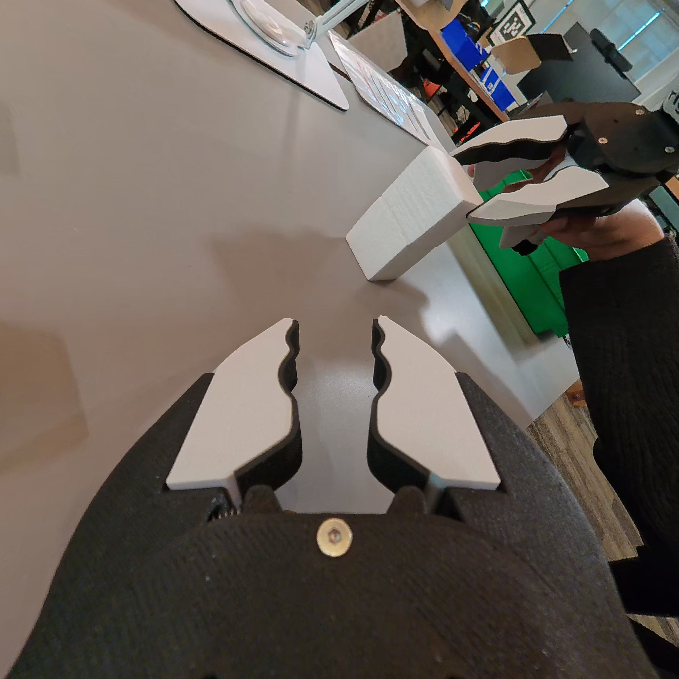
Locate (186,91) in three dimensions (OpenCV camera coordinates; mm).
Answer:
(-121, -196, 228)

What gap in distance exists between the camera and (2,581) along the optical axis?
0.09 m

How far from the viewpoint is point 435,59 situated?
2.01 meters

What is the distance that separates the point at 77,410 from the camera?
11.0 centimetres

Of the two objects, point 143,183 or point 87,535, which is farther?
point 143,183

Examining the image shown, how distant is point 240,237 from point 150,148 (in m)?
0.07

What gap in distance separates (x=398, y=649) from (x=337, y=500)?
126 millimetres

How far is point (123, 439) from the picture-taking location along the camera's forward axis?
0.12 m

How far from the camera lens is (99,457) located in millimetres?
109

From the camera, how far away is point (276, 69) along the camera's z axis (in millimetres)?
331

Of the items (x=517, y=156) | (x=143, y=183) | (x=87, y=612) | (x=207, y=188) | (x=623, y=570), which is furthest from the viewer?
(x=623, y=570)

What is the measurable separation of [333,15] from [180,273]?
440 mm

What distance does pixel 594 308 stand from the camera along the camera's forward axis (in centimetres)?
30.0

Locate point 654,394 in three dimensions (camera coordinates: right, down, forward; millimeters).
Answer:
(289, 50, 267)

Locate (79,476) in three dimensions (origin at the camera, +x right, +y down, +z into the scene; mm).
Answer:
(-93, 49, 103)

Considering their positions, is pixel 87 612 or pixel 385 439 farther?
pixel 385 439

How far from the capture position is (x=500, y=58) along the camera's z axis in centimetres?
207.4

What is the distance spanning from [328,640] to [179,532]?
3.2cm

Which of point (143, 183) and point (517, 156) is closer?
point (143, 183)

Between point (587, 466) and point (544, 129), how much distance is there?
2.77 metres

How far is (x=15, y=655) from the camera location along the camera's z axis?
0.08 m

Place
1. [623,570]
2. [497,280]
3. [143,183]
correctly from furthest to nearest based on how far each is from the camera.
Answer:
[497,280] > [623,570] > [143,183]

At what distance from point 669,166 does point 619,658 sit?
0.971 feet
